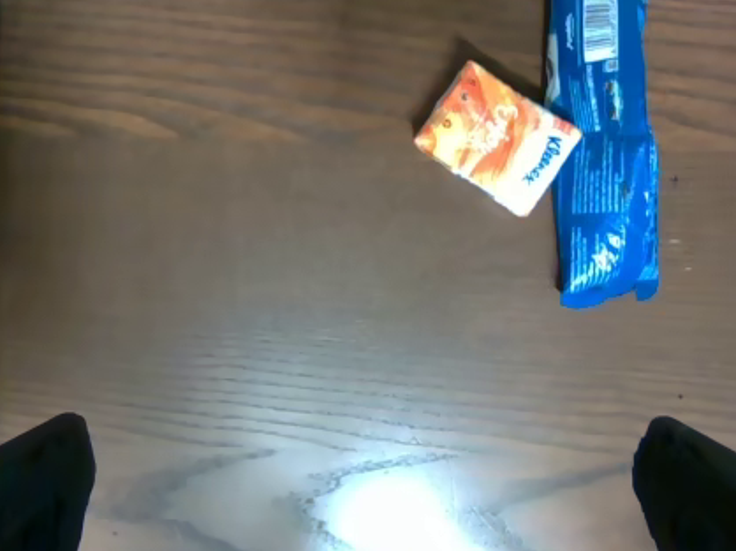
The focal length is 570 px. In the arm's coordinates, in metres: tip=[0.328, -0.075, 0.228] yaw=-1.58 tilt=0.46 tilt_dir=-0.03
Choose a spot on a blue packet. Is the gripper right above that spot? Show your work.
Blue packet: at (604, 189)
Going straight down, the gripper lands at: (353, 307)
Offset right in the image: about 0.130 m
Offset up in the image: about 0.067 m
Image right, in the arm's axes = (cos(yaw), sin(yaw)) = (cos(-1.58), sin(-1.58)) = (-0.009, -1.000)
Image up, in the arm's axes = (-sin(yaw), cos(yaw)) = (1.000, -0.009)
Move = offset right * image right + offset up * image up = 0.130 * (-0.009, -1.000) + 0.067 * (1.000, -0.009) = (0.066, -0.131) m
Goal = tip + move = (0.328, -0.075) + (0.066, -0.131) = (0.394, -0.206) m
Distance to move = sqrt(0.066^2 + (-0.131)^2) = 0.147 m
Lined up (within 0.02 m)? 0.147 >= 0.02, so no
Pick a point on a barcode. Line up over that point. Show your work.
Barcode: at (599, 6)
Going straight down, the gripper lands at: (353, 307)
Offset right in the image: about 0.127 m
Offset up in the image: about 0.163 m
Image right, in the arm's axes = (cos(yaw), sin(yaw)) = (cos(-1.58), sin(-1.58)) = (-0.009, -1.000)
Image up, in the arm's axes = (-sin(yaw), cos(yaw)) = (1.000, -0.009)
Move = offset right * image right + offset up * image up = 0.127 * (-0.009, -1.000) + 0.163 * (1.000, -0.009) = (0.162, -0.128) m
Goal = tip + move = (0.328, -0.075) + (0.162, -0.128) = (0.490, -0.203) m
Distance to move = sqrt(0.162^2 + (-0.128)^2) = 0.206 m
Lined up to begin with (within 0.02 m)? 0.206 >= 0.02, so no
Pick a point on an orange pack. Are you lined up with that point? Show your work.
Orange pack: at (490, 132)
Going straight down, the gripper lands at: (353, 307)
Offset right in the image: about 0.070 m
Offset up in the image: about 0.097 m
Image right, in the arm's axes = (cos(yaw), sin(yaw)) = (cos(-1.58), sin(-1.58)) = (-0.009, -1.000)
Image up, in the arm's axes = (-sin(yaw), cos(yaw)) = (1.000, -0.009)
Move = offset right * image right + offset up * image up = 0.070 * (-0.009, -1.000) + 0.097 * (1.000, -0.009) = (0.096, -0.071) m
Goal = tip + move = (0.328, -0.075) + (0.096, -0.071) = (0.424, -0.146) m
Distance to move = sqrt(0.096^2 + (-0.071)^2) = 0.119 m
Lined up (within 0.02 m)? 0.119 >= 0.02, so no
